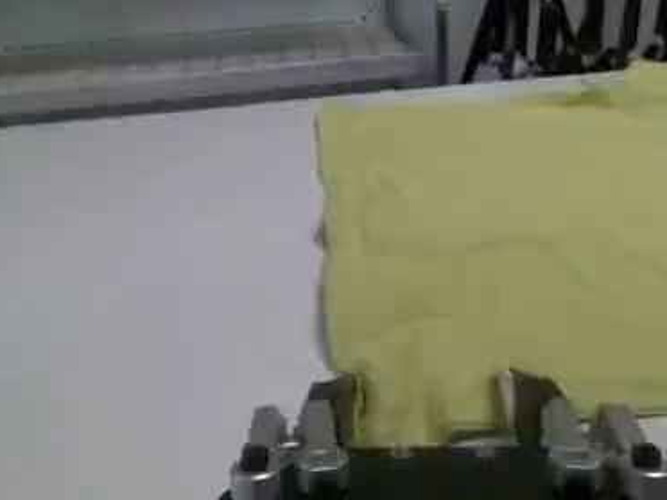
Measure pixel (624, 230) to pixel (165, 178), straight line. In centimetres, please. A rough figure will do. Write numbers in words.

thirty-three centimetres

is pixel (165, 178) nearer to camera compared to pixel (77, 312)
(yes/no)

no

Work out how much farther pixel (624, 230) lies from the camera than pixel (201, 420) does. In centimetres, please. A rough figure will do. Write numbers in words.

nine centimetres

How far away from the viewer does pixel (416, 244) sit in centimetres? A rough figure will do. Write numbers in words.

thirty-four centimetres

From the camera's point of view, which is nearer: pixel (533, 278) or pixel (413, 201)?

pixel (533, 278)

